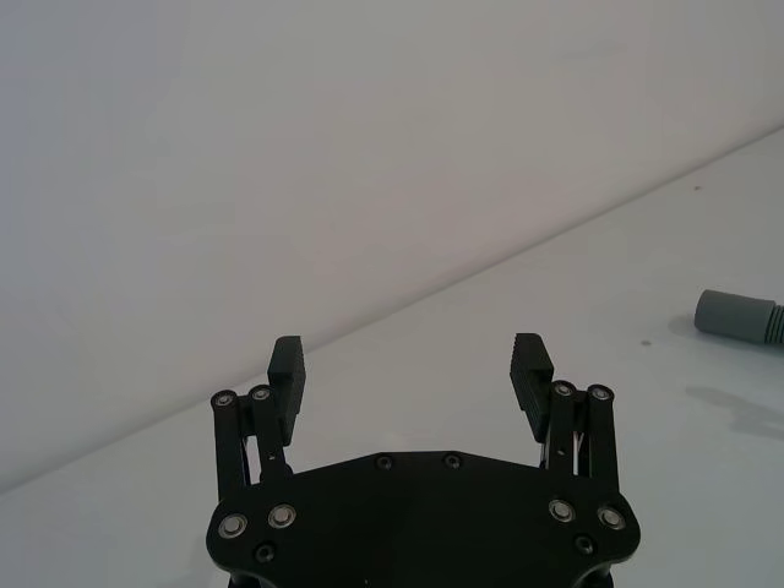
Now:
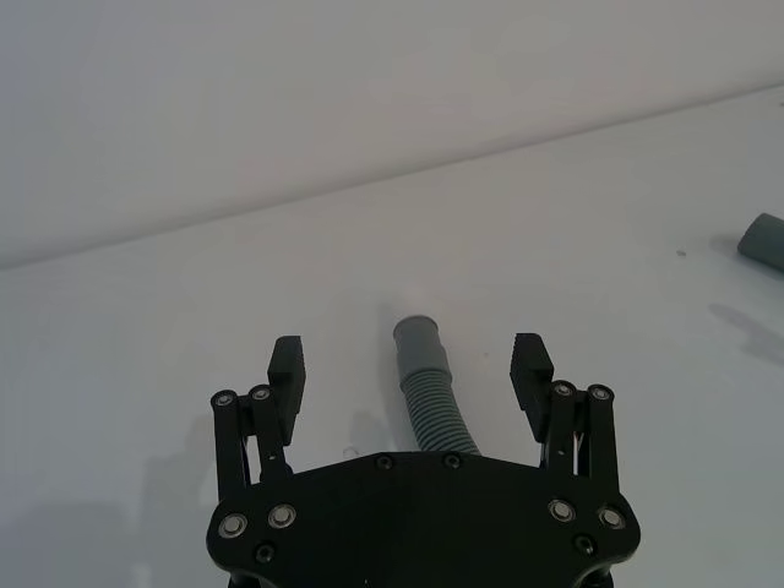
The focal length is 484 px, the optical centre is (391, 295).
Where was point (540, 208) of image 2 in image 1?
[504, 328]
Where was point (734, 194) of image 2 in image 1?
[679, 276]
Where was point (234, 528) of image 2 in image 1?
on the gripper
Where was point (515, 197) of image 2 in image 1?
[478, 322]
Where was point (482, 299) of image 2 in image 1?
[463, 431]
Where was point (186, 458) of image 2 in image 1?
out of view
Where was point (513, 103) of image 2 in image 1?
[458, 238]
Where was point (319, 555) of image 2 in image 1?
on the gripper
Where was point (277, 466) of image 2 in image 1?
on the gripper
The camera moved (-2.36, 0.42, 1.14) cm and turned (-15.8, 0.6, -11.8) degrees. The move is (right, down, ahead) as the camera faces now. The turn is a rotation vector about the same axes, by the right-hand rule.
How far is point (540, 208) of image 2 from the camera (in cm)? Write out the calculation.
In image 1: (504, 328)
Lens distortion: small
Corrected for the turn = (504, 328) rotated by (15.8, -0.6, 11.8) degrees = (505, 217)
Shift in x = 505 - 540 = -35 px
Pixels from centre = 505 - 391 = 114 px
Depth = (focal length · move right - pixels from centre · move ahead) / shift = (484 · (-2.36) - 114 · 1.14) / (-35) = (-1142.24 - 129.96) / (-35) = -1272.2 / (-35) = 36.3 cm
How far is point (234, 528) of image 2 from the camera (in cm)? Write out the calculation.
In image 1: it moves with the camera, so can't triangulate
Estimated depth ≈ 9.7 cm
